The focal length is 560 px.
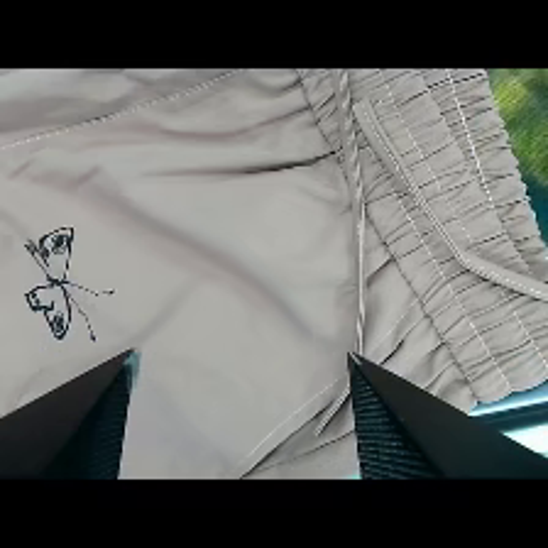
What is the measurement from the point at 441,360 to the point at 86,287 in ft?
0.707

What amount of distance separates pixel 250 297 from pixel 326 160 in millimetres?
87

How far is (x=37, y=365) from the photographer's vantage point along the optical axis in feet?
1.225

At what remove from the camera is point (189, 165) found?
32.2 cm

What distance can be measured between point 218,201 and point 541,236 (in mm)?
168

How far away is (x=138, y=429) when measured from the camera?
358 mm

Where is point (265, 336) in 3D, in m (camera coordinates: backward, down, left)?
(-0.325, 0.019, -0.016)

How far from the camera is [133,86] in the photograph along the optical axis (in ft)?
1.055

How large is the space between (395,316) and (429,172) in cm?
7.7

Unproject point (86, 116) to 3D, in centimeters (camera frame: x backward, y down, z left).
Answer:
(-33.4, -11.2, 9.0)

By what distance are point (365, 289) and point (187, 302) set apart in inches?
4.14

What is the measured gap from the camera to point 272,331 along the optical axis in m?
0.323

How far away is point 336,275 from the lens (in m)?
0.308

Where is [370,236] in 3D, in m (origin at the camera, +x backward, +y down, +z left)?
(-0.300, -0.036, -0.071)

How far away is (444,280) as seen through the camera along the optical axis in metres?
0.291

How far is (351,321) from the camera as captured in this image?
309mm

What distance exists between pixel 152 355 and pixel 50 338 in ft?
0.240

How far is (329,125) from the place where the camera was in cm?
29.6
